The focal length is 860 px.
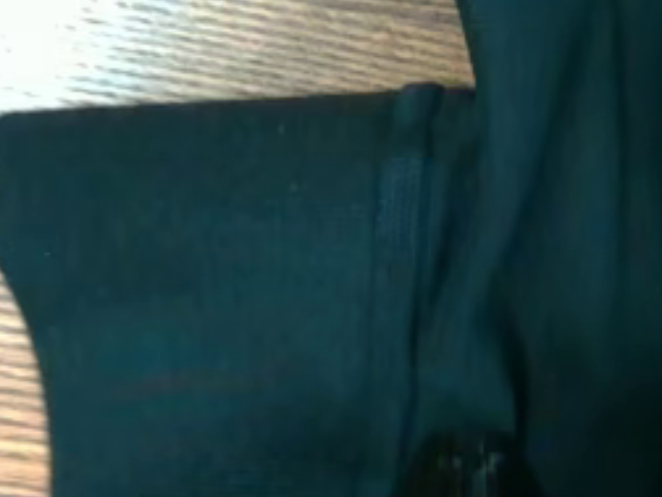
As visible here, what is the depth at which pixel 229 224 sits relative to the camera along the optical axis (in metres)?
0.148

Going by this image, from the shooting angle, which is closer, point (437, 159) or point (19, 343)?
point (437, 159)

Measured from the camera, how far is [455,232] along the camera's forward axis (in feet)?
0.469

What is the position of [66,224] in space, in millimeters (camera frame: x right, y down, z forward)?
(-44, -4, 154)

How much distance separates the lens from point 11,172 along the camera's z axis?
0.155 meters

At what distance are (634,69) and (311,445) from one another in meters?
0.086

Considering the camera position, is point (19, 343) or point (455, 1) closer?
point (455, 1)

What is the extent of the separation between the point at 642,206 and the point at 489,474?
76mm

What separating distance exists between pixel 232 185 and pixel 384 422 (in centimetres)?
4.8

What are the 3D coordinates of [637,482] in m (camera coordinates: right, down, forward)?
(0.055, 0.042, 0.151)

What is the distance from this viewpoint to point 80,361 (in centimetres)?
15.9

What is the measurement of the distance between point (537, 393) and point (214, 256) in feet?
0.198

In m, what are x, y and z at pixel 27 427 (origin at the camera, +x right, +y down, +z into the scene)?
(-0.054, 0.032, 0.170)

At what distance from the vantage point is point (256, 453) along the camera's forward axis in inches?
6.25

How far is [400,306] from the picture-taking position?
5.78 inches

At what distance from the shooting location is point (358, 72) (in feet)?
0.487

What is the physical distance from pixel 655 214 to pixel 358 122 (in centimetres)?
5.3

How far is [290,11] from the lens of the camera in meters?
0.147

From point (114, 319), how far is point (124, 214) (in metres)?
0.019

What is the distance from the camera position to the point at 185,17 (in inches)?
5.82
